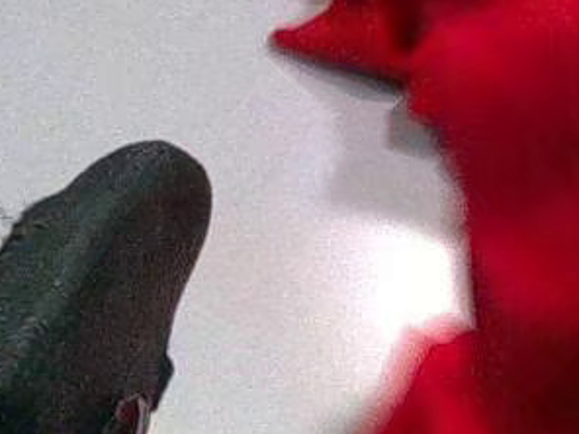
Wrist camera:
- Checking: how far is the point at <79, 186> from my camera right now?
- 86 millimeters or so.
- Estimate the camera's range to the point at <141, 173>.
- Estimated at 89 millimeters.
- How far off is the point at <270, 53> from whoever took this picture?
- The depth is 377 millimeters.
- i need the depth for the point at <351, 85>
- About 351 millimeters from the camera.
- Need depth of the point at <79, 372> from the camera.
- Approximately 69 millimeters.
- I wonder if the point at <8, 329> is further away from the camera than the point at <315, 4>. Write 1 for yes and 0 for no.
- 0
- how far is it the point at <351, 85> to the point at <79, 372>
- Straight line: 294 millimeters.
